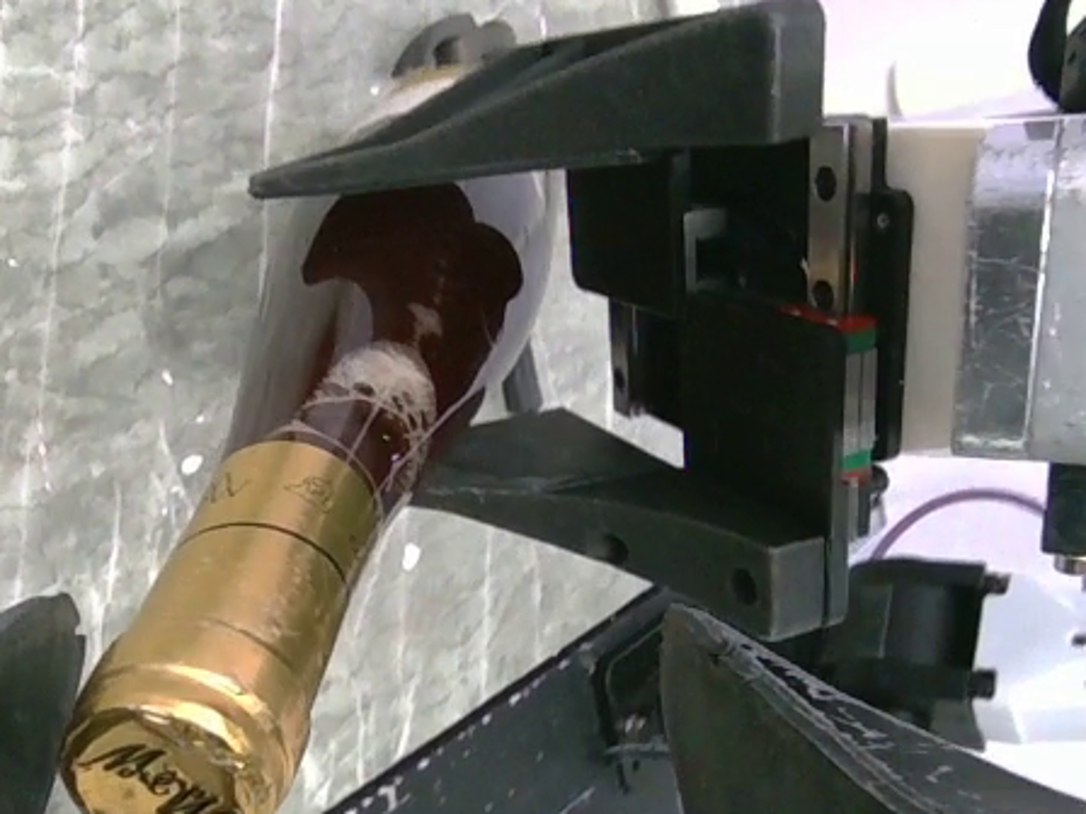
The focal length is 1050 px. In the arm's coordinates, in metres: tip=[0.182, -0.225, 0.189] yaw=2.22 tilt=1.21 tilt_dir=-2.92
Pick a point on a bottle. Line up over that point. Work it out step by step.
Bottle: pixel (408, 267)
Spot straight below the gripper: (344, 625)
Offset right in the image ≈ 0.053 m
Offset up in the image ≈ 0.078 m
Image right, in the arm's axes = (cos(yaw), sin(yaw)) = (cos(2.22), sin(2.22)) = (-0.605, 0.797)
Image up, in the arm's axes = (-sin(yaw), cos(yaw)) = (-0.797, -0.605)
Move = offset right × image right + offset up × image up = 0.053 × (-0.605, 0.797) + 0.078 × (-0.797, -0.605) = (-0.094, -0.005) m
New position = tip + move = (0.182, -0.225) + (-0.094, -0.005) = (0.088, -0.230) m
Length of the move = √((-0.094)² + (-0.005)²) = 0.094 m
Lined up to begin with (within 0.02 m)? 0.094 ≥ 0.02, so no
